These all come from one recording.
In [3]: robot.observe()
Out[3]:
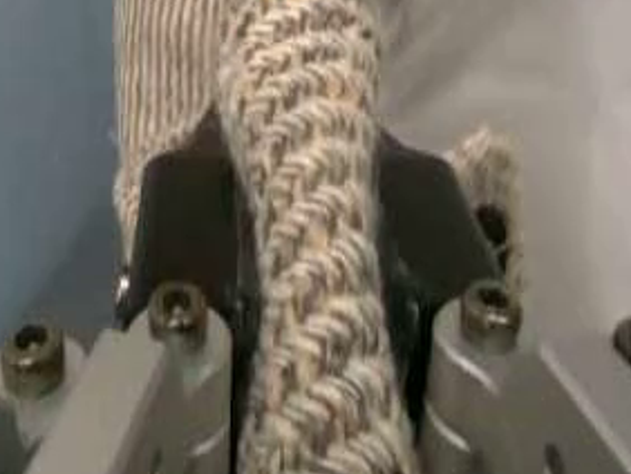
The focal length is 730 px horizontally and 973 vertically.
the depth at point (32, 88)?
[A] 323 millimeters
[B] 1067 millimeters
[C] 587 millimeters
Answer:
C
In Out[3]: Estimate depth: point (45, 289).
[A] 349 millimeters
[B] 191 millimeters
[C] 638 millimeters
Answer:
C
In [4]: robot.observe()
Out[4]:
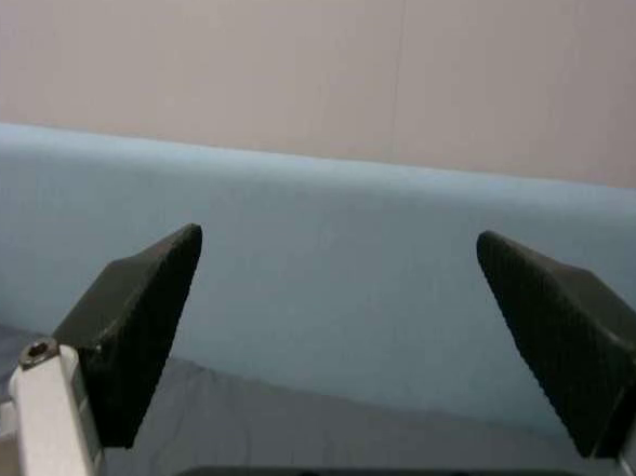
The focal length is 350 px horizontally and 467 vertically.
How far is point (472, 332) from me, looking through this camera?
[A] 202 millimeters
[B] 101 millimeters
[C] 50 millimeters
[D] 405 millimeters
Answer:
D
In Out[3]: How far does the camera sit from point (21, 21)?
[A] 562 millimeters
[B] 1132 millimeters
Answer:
A
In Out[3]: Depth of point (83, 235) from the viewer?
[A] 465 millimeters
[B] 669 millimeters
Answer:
B
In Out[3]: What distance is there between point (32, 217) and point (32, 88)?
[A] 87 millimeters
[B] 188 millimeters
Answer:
A
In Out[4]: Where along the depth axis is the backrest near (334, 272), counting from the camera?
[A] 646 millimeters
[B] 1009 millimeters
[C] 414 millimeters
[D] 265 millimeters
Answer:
C
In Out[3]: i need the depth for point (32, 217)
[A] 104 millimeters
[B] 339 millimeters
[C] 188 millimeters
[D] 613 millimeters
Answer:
D
